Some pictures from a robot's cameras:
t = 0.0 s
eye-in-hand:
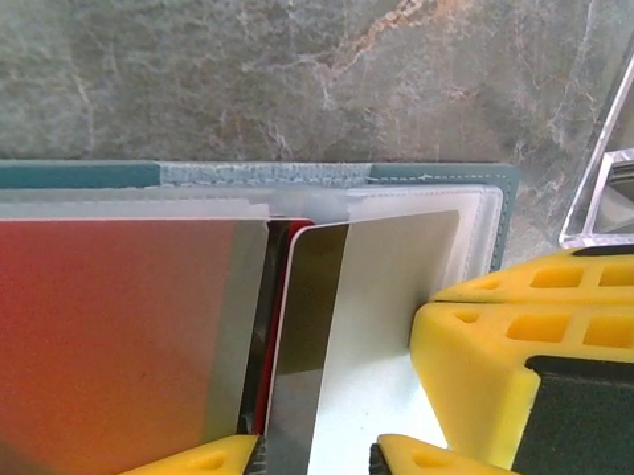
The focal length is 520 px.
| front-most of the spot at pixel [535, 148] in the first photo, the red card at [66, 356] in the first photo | the red card at [66, 356] in the first photo |
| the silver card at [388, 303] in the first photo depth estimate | 110 mm |
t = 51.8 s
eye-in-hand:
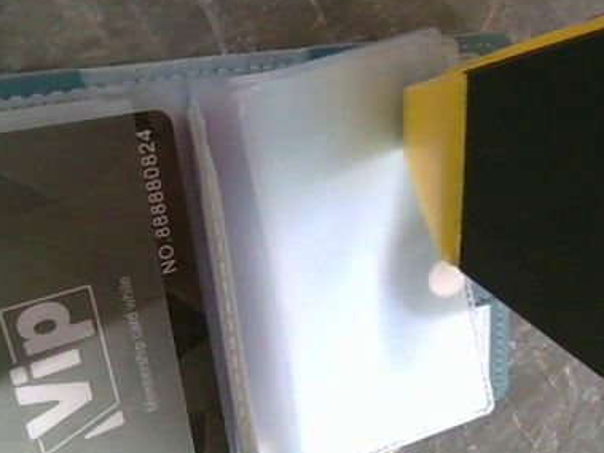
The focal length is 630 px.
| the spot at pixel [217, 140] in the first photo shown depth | 78 mm |
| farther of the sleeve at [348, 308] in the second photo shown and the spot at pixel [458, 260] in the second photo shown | the sleeve at [348, 308] in the second photo shown |
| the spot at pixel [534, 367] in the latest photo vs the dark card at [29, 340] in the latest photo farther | the spot at pixel [534, 367] in the latest photo |
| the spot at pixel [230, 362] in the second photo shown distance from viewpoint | 129 mm |
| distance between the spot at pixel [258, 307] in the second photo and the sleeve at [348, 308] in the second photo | 21 mm |
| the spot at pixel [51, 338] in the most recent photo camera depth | 114 mm |
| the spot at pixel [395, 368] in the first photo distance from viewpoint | 119 mm |
